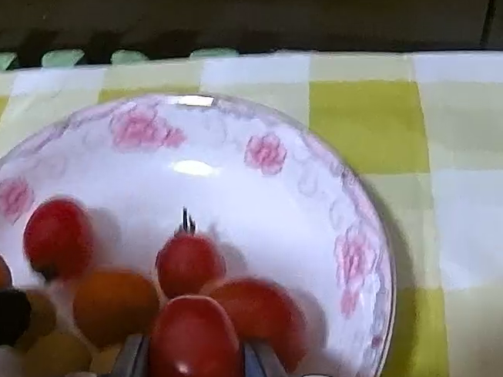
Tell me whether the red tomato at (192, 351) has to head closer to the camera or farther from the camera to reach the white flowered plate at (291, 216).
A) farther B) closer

A

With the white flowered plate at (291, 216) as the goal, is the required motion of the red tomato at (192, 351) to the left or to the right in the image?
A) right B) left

A

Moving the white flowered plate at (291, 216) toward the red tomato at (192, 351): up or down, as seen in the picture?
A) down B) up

A

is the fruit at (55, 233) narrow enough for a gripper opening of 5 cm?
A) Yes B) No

A

